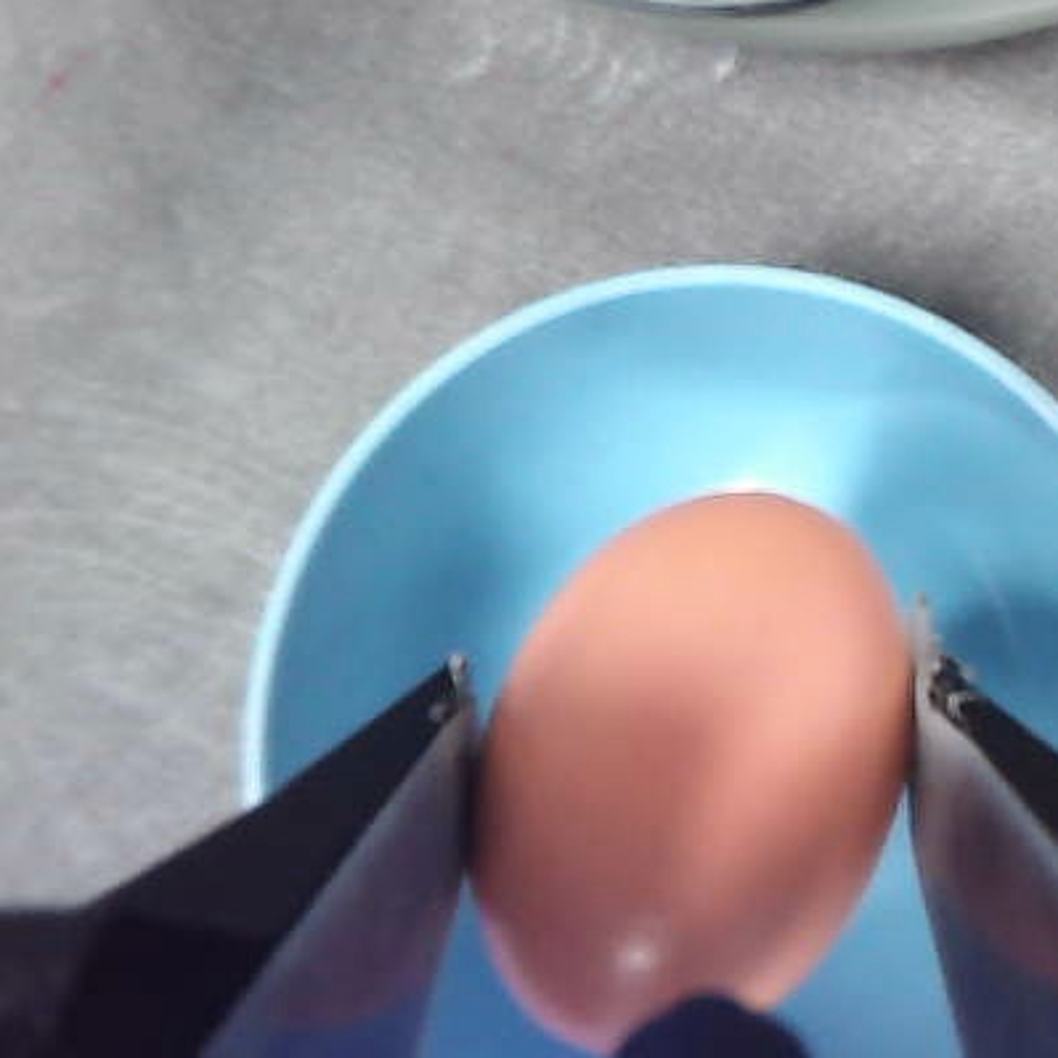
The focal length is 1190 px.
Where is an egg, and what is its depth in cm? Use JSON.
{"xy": [698, 741], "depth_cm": 10.9}
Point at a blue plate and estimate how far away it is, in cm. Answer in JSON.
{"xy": [632, 396], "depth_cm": 18.4}
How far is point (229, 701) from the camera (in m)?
0.219
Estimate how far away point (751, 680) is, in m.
0.113
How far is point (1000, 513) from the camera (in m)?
0.171
